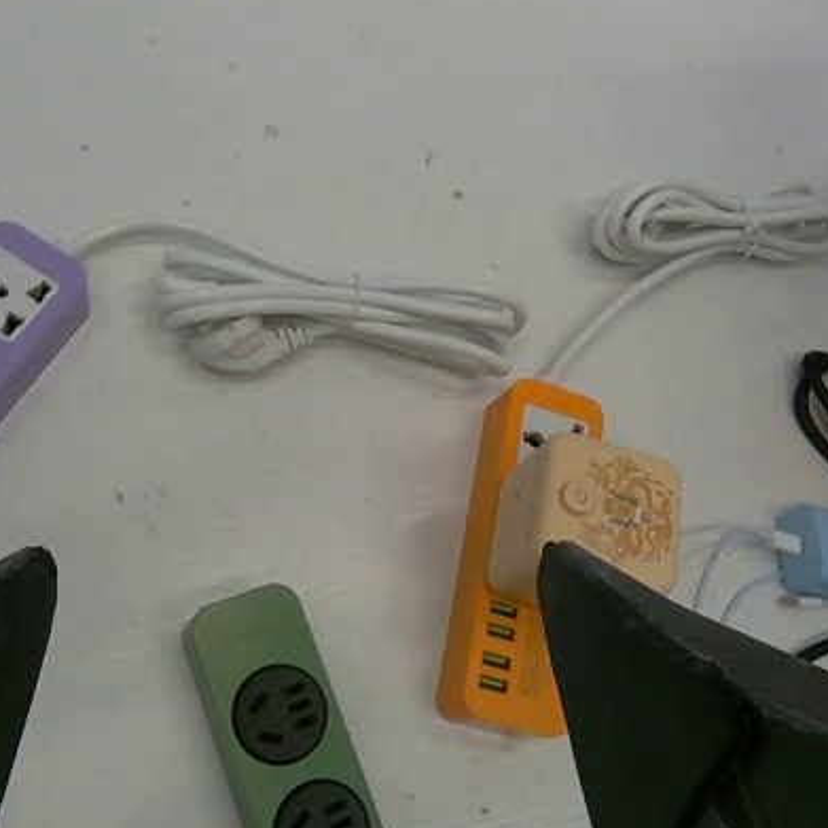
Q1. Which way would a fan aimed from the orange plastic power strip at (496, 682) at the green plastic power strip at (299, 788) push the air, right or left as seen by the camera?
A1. Left.

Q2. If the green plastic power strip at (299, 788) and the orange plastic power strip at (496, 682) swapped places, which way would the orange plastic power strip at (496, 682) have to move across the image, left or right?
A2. Left.

